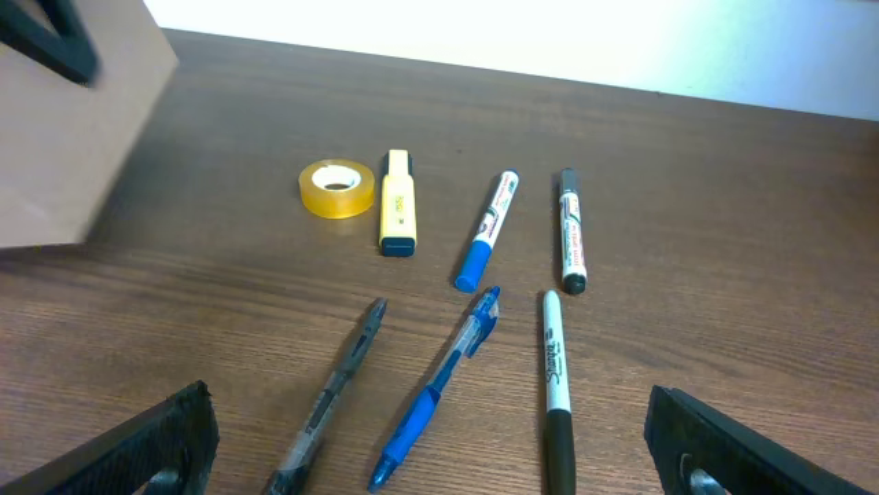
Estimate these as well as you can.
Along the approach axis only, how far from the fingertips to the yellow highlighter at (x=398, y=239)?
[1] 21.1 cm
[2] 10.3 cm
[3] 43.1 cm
[1] 21.1 cm
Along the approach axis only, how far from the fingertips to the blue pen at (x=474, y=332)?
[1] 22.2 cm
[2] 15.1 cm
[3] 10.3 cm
[2] 15.1 cm
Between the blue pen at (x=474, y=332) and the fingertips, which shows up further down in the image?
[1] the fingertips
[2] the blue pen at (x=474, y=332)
[1] the fingertips
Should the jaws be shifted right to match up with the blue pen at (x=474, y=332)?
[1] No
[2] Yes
[2] Yes
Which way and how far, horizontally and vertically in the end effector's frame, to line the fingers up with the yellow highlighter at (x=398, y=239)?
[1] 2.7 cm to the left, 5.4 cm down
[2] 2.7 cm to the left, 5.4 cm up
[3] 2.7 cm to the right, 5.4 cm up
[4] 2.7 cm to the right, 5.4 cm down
[1] 2.7 cm to the left, 5.4 cm down
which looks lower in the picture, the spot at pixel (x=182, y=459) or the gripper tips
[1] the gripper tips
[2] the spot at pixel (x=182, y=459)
[2] the spot at pixel (x=182, y=459)
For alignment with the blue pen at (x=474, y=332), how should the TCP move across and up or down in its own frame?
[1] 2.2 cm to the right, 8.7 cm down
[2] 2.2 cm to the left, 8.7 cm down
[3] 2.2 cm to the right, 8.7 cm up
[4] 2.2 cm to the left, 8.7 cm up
[1] 2.2 cm to the right, 8.7 cm down
